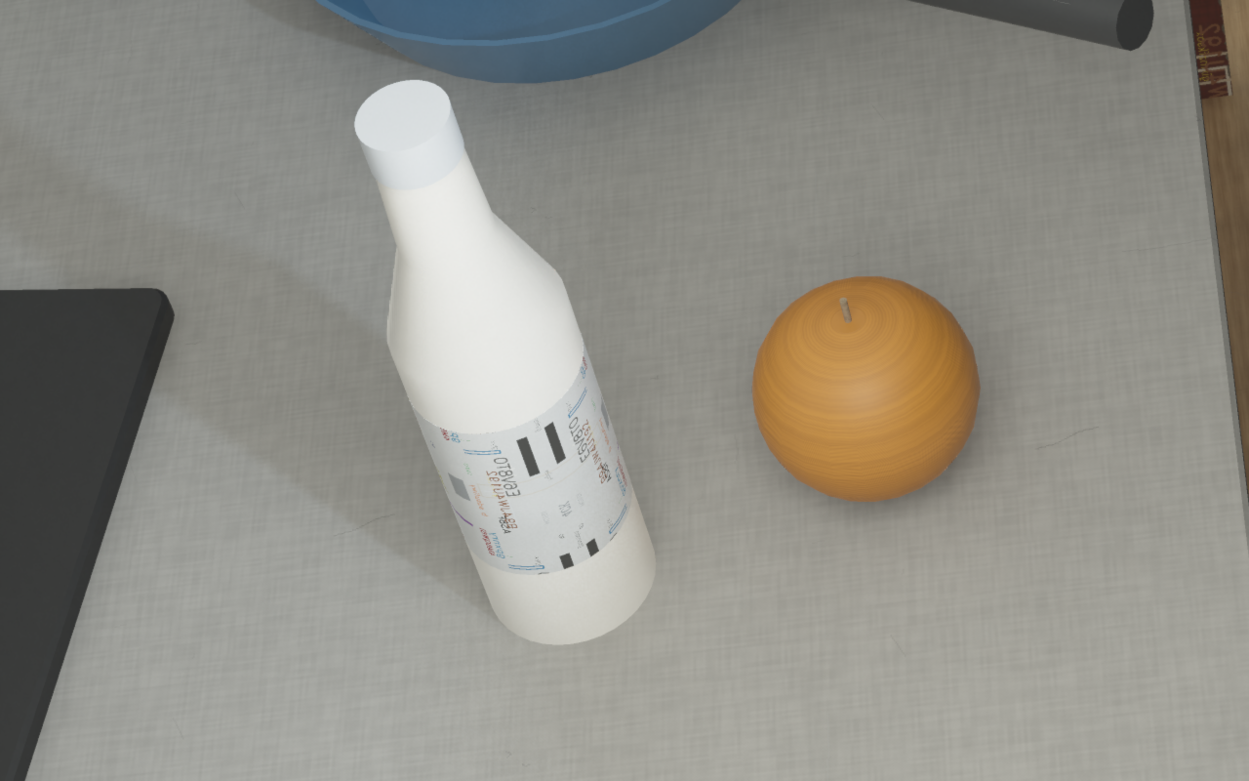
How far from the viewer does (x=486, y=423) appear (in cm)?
118.9

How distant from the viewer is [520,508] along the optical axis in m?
1.221

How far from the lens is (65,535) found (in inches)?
52.91

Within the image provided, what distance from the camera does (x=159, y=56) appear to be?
59.86 inches

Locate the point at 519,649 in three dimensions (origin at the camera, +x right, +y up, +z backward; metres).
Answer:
(-0.036, -0.089, -1.281)

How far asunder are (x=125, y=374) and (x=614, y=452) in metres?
0.238

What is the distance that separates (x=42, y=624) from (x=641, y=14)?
0.323m

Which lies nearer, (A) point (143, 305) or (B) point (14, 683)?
(B) point (14, 683)

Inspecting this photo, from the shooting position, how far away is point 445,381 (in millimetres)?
1177

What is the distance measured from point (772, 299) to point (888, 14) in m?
0.149

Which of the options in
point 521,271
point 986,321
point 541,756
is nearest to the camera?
point 521,271

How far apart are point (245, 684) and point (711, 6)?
0.335 metres

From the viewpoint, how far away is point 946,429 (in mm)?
1250

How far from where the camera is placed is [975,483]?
1.285 meters

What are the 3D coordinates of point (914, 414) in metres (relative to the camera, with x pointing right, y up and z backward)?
(0.097, -0.008, -1.241)

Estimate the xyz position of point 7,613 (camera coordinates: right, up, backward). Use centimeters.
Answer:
(-22.0, -8.0, -132.6)

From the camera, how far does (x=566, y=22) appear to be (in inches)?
58.07

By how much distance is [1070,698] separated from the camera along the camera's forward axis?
1218 mm

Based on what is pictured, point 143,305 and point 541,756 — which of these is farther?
point 143,305

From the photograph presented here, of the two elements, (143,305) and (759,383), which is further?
(143,305)

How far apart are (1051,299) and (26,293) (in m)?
0.395

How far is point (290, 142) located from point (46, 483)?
0.619 feet

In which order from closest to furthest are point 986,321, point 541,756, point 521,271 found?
point 521,271 → point 541,756 → point 986,321
